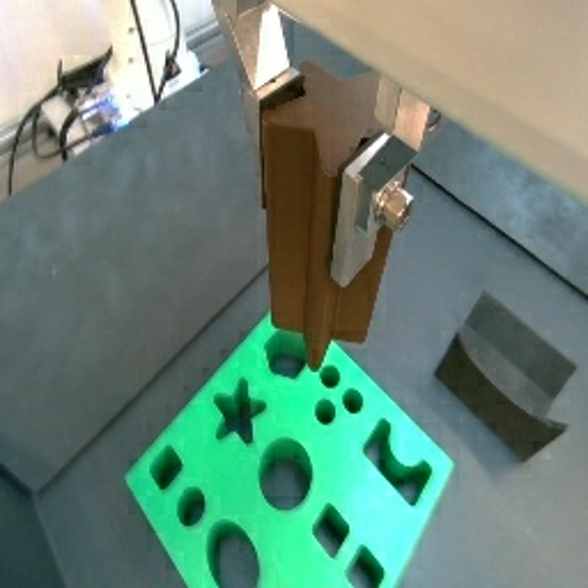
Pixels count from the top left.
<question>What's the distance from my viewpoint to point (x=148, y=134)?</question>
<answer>around 16.8 in</answer>
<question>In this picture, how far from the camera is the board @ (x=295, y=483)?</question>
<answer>around 15.2 in</answer>
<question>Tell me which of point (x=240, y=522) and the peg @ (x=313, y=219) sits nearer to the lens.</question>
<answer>the peg @ (x=313, y=219)</answer>
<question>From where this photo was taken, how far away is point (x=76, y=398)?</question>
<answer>around 15.8 in</answer>
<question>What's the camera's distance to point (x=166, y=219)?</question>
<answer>around 17.6 in</answer>
